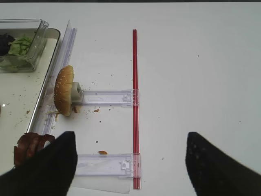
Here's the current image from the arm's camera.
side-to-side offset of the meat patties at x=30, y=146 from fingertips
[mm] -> 143 mm left, more or less.
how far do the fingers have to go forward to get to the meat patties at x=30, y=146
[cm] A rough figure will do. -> Around 14 cm forward.
